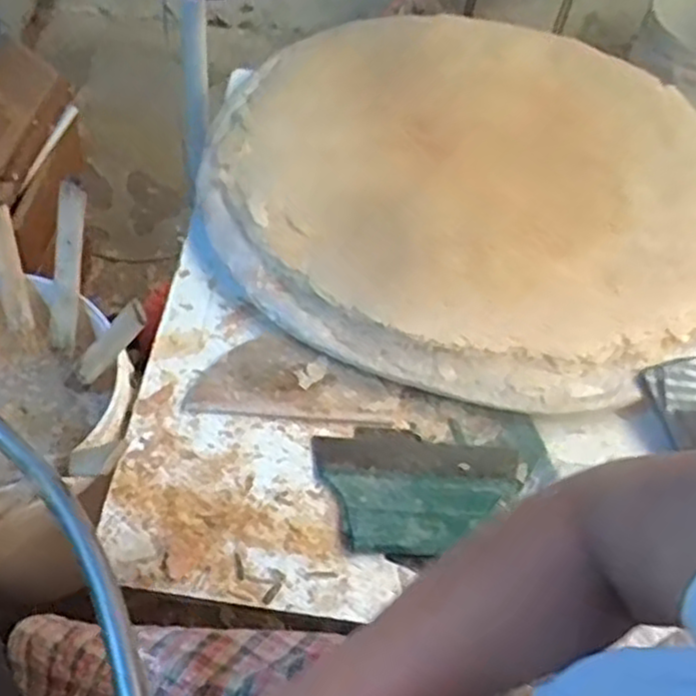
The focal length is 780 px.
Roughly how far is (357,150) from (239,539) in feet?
1.667

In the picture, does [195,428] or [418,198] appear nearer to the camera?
[195,428]

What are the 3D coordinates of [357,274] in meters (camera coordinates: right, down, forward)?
(0.009, -0.078, 0.845)

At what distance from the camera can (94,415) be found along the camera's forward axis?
2.661 ft

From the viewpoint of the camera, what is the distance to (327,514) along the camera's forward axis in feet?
2.411

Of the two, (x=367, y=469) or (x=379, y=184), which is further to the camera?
(x=379, y=184)

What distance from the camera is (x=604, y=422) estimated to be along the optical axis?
0.809 metres

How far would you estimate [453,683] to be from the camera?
0.367 metres

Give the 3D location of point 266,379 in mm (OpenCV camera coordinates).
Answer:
(-86, 33, 816)

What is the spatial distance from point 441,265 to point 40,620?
0.534 meters

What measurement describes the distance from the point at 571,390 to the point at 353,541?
10.92 inches

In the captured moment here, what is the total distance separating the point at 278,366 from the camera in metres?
0.825

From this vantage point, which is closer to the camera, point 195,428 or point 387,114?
point 195,428

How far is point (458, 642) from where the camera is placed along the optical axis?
366 millimetres

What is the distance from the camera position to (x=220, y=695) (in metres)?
0.532

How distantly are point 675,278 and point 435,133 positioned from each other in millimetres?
349

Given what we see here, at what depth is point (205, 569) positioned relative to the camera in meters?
0.681

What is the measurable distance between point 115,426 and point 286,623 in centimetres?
26.2

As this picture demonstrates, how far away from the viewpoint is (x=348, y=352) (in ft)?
2.723

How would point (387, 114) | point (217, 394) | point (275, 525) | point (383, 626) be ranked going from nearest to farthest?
point (383, 626) < point (275, 525) < point (217, 394) < point (387, 114)

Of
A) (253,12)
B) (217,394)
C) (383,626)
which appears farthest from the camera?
(253,12)

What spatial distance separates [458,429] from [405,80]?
51.4 centimetres

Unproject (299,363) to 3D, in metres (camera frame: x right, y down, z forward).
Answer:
(-0.051, 0.016, 0.828)
